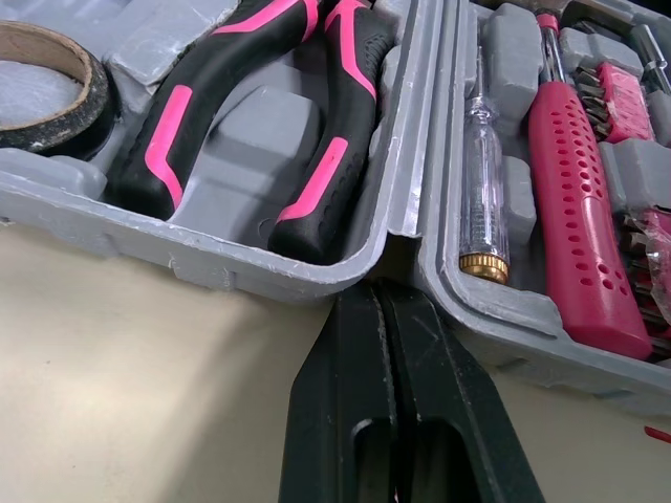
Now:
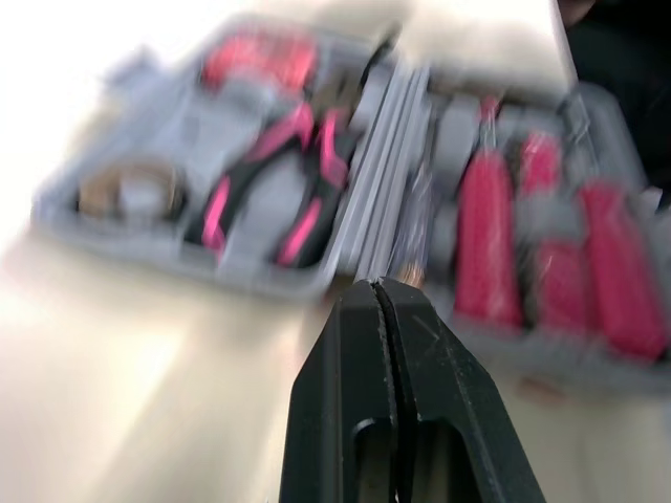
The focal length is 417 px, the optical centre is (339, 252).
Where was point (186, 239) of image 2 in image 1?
[109, 190]
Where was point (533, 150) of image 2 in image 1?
[615, 82]
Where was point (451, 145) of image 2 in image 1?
[507, 64]
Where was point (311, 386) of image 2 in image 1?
on the gripper
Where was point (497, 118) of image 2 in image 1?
[560, 38]
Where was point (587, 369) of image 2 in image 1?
out of view
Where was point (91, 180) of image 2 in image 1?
out of view
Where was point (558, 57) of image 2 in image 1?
out of view
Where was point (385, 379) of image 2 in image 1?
on the gripper
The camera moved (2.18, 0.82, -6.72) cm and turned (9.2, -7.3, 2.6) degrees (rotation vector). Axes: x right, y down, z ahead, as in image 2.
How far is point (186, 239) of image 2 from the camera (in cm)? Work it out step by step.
Same point in image 1: (109, 190)
Lens distortion: small
Corrected for the turn = (109, 190) rotated by (-9.2, 7.3, -2.6) degrees = (175, 268)
Shift in y = 268 - 239 = 29 px
Pixels from centre = 268 - 252 = 16 px
Depth = (focal length · move down - pixels from centre · move ahead) / shift = (417 · 0.82 - 16 · (-6.72)) / 29 = (341.94 - (-107.52)) / 29 = 449.46 / 29 = 15.5 cm
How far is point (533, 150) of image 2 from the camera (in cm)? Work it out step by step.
Same point in image 1: (615, 82)
Lens distortion: small
Corrected for the turn = (615, 82) rotated by (-9.2, 7.3, -2.6) degrees = (673, 130)
Shift in x = 673 - 533 = 140 px
Pixels from centre = 673 - 339 = 334 px
Depth = (focal length · move right - pixels from centre · move ahead) / shift = (417 · 2.18 - 334 · (-6.72)) / 140 = (909.06 - (-2244.48)) / 140 = 3153.54 / 140 = 22.5 cm
